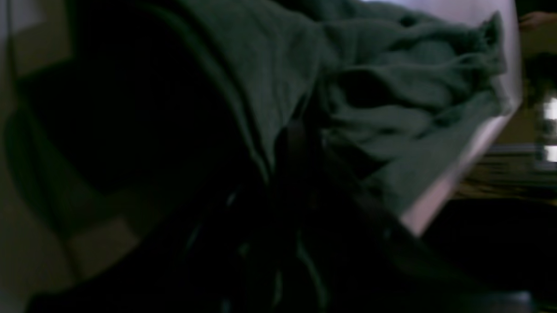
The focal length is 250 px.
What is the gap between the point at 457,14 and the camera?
0.322 metres

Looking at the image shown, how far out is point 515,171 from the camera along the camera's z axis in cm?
73.3

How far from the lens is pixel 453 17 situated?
307 millimetres

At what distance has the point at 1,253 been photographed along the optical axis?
6.8cm

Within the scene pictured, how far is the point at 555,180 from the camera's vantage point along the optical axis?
668 mm

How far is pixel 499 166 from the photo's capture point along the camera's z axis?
29.88 inches

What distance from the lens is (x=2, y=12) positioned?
6.8cm
